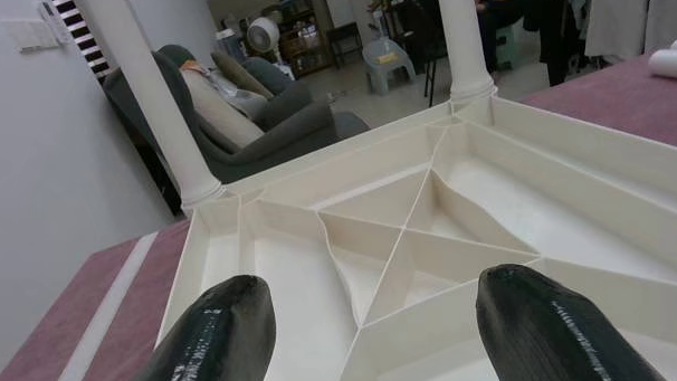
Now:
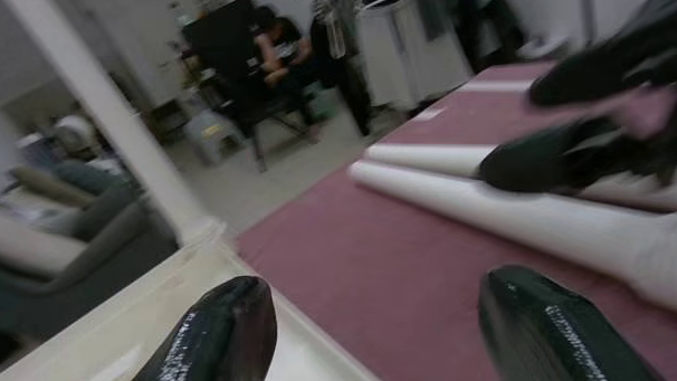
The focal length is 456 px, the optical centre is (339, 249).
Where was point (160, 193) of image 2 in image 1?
[461, 28]
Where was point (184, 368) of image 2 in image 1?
on the gripper
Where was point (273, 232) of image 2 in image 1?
hidden
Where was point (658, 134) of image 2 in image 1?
out of view
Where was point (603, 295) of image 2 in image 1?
out of view
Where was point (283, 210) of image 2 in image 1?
[542, 95]
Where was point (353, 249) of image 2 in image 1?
[667, 122]
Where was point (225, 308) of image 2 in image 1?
on the gripper
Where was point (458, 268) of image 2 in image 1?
out of view
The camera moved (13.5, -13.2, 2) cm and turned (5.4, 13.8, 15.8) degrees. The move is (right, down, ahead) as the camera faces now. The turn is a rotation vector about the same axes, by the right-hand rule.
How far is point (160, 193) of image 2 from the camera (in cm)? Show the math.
Same point in image 1: (461, 28)
Lens distortion: small
Corrected for the turn = (461, 28) rotated by (-5.4, -13.8, -15.8) degrees = (292, 74)
Shift in x = 292 - 160 = 132 px
Pixels from centre = 292 - 339 = -47 px
Depth = (focal length * move right - pixels from centre * move ahead) / shift = (456 * 13.5 - (-47) * 2) / 132 = (6156 - (-94)) / 132 = 6250 / 132 = 47.3 cm
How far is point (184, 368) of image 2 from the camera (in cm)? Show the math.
Same point in image 1: it moves with the camera, so can't triangulate
Depth ~ 6.5 cm
